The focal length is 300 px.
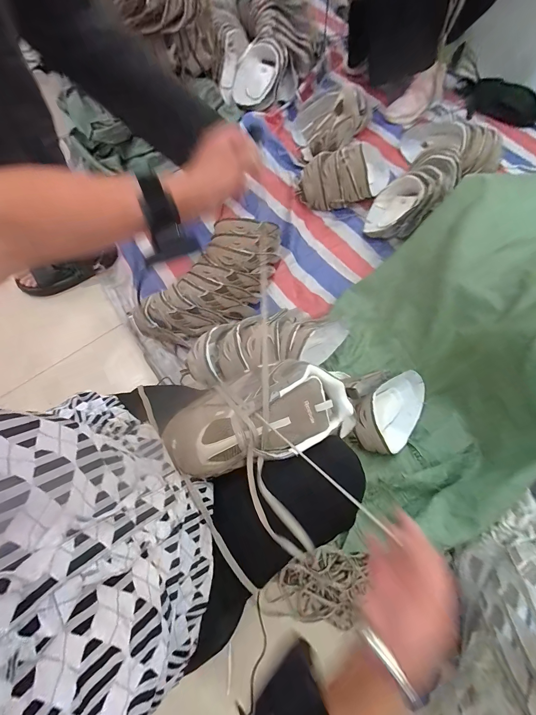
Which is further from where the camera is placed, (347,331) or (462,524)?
(347,331)

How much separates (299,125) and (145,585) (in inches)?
55.94

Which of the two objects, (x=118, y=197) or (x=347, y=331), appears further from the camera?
(x=347, y=331)

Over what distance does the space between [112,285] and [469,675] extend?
3.990ft

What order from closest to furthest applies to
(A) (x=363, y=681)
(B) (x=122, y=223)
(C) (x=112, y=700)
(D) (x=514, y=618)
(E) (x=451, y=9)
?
1. (C) (x=112, y=700)
2. (A) (x=363, y=681)
3. (B) (x=122, y=223)
4. (D) (x=514, y=618)
5. (E) (x=451, y=9)

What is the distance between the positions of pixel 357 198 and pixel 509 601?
108.6 centimetres

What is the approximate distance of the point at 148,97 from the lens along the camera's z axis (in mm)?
856

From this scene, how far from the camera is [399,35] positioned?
1105 millimetres

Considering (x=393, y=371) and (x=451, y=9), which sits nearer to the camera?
(x=393, y=371)

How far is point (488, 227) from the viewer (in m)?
0.739

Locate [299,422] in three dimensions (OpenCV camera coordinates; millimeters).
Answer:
(42, 86, 391)

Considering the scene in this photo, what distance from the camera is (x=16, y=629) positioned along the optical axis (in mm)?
156

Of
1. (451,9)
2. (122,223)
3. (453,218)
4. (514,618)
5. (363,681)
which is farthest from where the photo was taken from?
(451,9)

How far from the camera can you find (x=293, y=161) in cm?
113.7

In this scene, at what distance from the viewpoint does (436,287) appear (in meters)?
0.794

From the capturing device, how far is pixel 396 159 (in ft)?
3.914

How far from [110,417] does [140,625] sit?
0.249 m

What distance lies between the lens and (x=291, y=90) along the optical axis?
1200 mm

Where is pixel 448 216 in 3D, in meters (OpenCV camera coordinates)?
(0.474, -0.371, 0.777)

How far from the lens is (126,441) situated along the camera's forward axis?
0.365 metres

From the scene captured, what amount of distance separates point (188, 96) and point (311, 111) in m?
0.466

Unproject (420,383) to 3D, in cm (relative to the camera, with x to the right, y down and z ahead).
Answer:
(42.0, 7.2, 81.4)

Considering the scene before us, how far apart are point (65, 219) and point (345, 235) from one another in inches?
36.13
